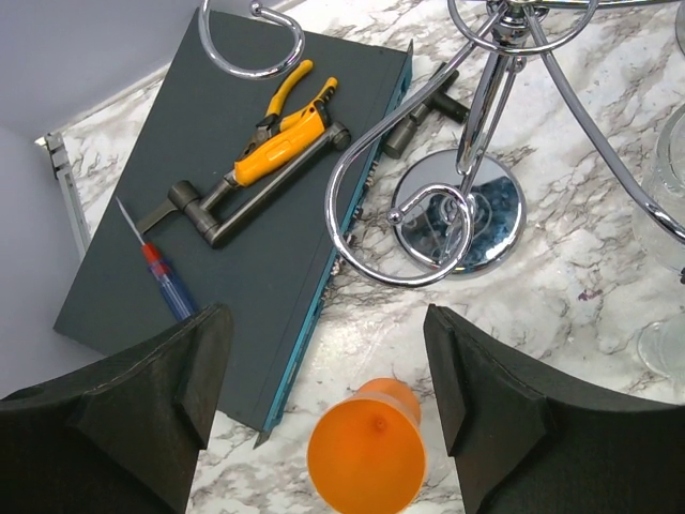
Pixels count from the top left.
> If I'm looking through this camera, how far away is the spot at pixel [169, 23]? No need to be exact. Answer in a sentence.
In this image, the depth of the spot at pixel [169, 23] is roughly 540 mm.
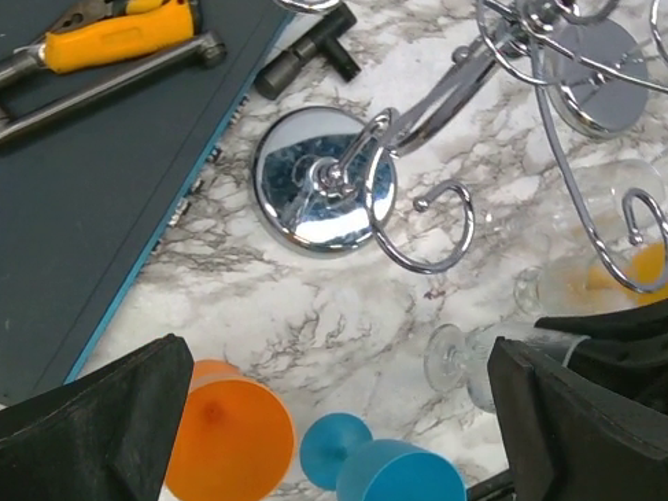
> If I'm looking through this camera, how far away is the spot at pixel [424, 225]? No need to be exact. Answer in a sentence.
In this image, the depth of the spot at pixel [424, 225] is roughly 566 mm.
